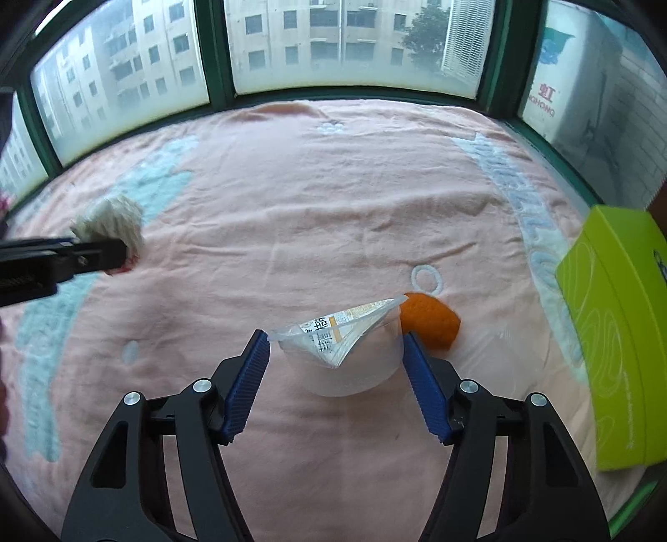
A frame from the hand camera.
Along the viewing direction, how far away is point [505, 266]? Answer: 186 millimetres
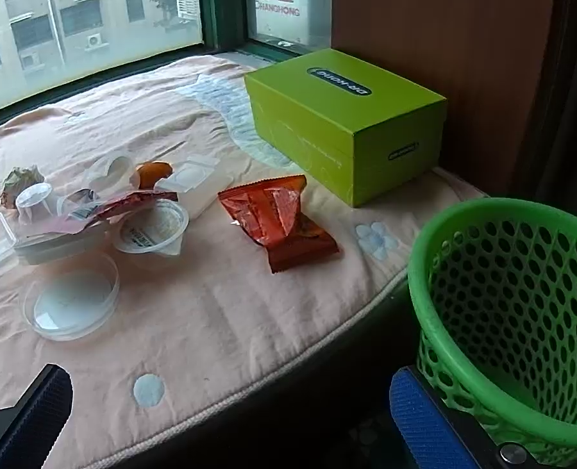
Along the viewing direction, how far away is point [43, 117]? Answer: 614 millimetres
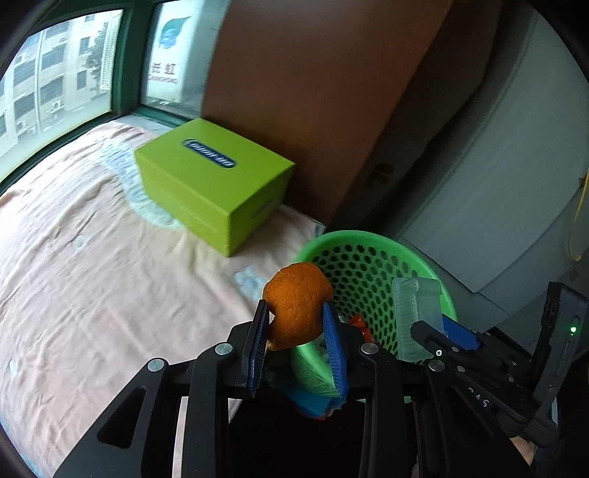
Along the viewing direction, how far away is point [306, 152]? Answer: 321 millimetres
